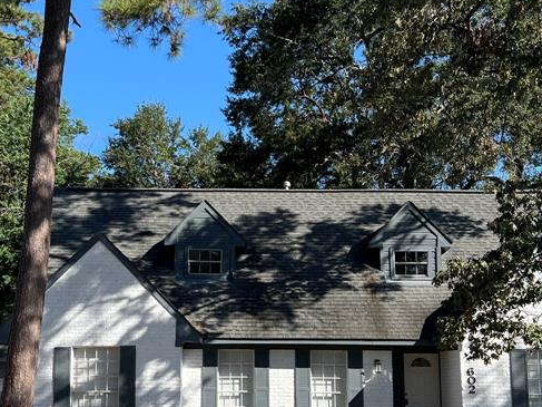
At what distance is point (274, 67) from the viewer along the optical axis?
3046cm

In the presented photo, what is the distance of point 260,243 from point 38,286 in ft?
28.8

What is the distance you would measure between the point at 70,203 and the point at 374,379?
9592 mm

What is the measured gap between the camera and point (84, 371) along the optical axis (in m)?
19.5

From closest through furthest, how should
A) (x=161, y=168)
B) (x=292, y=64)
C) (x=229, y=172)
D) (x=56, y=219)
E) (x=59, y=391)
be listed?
(x=59, y=391) → (x=56, y=219) → (x=292, y=64) → (x=229, y=172) → (x=161, y=168)

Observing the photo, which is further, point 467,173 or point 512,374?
point 467,173

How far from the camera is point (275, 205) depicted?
80.8 ft

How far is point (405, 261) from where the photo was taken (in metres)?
22.5

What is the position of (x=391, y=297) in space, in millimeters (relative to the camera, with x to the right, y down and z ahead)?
(3041, 2384, 21737)

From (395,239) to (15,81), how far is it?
1052cm

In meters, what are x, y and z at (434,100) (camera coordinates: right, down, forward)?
(3.74, -2.34, 19.99)

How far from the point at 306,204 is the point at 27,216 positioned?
1061cm

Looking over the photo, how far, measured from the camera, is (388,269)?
22403 millimetres

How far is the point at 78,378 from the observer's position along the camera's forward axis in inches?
768

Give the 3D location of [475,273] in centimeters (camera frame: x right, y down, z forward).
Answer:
(404, 140, 1706)

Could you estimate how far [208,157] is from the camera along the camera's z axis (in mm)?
51865

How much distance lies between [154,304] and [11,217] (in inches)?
671

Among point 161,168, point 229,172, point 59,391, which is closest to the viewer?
point 59,391

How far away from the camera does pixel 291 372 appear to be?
20320mm

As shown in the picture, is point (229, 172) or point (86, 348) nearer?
point (86, 348)

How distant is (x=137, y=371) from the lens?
19.4m

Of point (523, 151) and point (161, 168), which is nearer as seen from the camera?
point (523, 151)

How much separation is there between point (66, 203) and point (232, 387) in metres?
7.30
